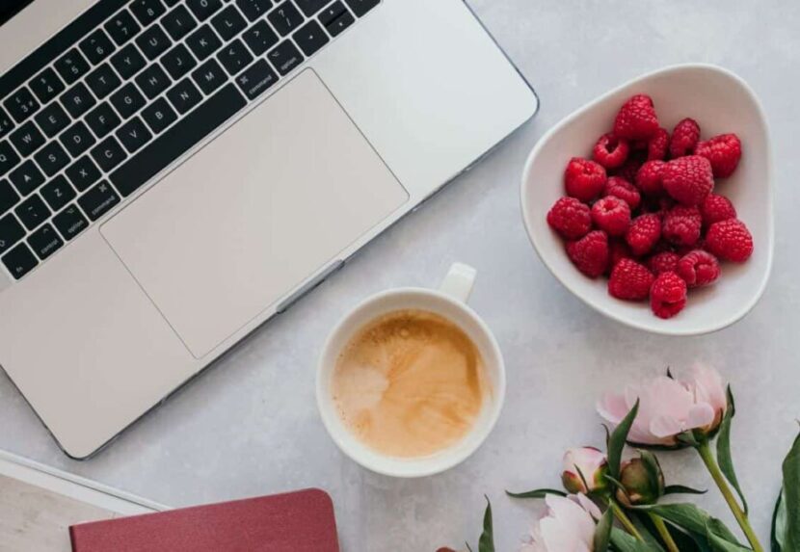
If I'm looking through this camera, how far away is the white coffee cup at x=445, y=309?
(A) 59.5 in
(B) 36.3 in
B
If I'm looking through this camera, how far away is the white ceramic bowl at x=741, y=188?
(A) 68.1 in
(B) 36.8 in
B
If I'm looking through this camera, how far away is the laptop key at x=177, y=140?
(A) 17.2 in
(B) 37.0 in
B
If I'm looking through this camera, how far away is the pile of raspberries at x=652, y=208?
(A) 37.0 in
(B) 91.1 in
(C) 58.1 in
A
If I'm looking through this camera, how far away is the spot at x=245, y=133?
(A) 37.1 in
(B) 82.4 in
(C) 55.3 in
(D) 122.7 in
A
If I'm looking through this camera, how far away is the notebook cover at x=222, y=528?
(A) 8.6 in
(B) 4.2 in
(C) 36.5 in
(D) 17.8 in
C
